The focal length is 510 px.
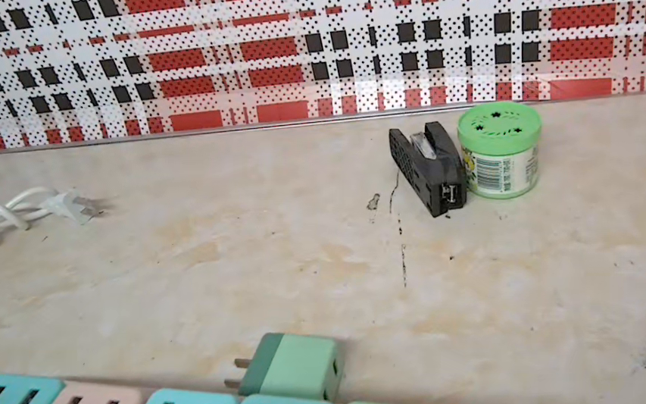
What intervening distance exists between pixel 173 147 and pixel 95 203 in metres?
0.103

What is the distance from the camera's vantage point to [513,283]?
330mm

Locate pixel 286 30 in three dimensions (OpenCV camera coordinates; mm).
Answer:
(-38, -188, 596)

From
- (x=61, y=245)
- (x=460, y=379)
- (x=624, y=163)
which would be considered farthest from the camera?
(x=61, y=245)

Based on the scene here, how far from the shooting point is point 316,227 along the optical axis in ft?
1.404

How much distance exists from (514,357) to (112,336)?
0.269 metres

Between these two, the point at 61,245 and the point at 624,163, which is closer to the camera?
the point at 624,163

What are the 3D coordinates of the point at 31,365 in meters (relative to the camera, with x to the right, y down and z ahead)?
(-0.189, 0.100, 0.380)

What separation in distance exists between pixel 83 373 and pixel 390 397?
203mm

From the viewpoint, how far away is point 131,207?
0.520 metres

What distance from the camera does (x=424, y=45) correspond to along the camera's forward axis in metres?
0.571

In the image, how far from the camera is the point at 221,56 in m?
0.629

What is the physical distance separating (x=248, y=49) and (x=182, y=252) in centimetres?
27.4

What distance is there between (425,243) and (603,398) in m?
0.159

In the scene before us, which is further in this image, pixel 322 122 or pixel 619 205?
pixel 322 122

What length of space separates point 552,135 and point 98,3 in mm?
522

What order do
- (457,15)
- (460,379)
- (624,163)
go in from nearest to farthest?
(460,379) < (624,163) < (457,15)

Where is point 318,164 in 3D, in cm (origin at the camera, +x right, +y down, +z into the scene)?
(0.0, -3.6, 50.7)

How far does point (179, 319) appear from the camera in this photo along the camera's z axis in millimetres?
381

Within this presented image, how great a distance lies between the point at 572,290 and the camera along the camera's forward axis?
0.313 metres

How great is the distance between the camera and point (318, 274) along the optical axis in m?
0.384

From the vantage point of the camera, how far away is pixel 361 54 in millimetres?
595

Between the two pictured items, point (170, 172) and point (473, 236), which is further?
point (170, 172)
